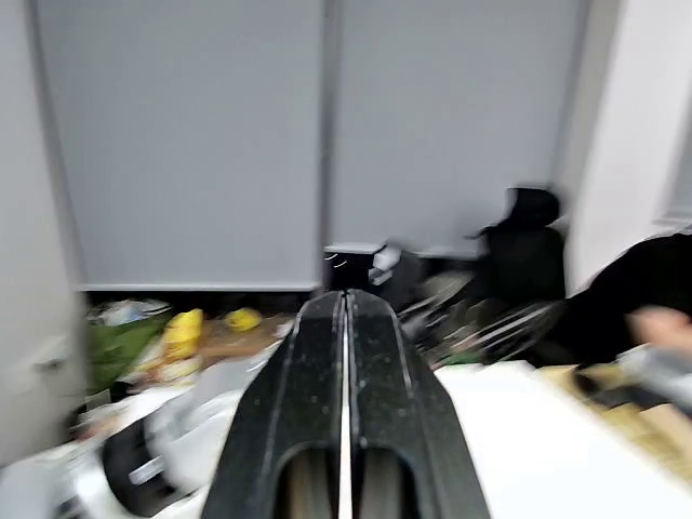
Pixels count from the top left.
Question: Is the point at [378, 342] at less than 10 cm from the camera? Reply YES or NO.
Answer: YES

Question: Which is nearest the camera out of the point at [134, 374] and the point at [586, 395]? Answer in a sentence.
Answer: I'd say the point at [586, 395].

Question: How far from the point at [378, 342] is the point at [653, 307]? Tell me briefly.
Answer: Approximately 113 cm.

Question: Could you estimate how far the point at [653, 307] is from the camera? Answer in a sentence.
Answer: That's 86 cm.

